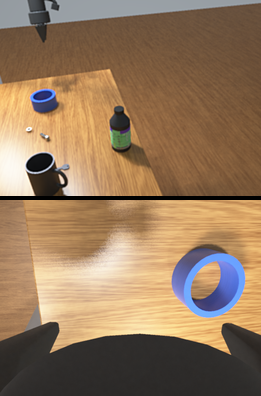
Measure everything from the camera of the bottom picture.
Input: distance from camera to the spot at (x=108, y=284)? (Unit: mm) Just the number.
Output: 339
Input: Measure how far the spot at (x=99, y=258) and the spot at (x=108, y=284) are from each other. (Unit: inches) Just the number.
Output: 1.6
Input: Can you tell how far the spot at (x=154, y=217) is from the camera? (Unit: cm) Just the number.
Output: 31.8
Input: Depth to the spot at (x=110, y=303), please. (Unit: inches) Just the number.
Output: 13.8
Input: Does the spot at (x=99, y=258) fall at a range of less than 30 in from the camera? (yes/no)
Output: Yes
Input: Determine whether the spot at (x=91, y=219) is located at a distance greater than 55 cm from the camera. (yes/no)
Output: No
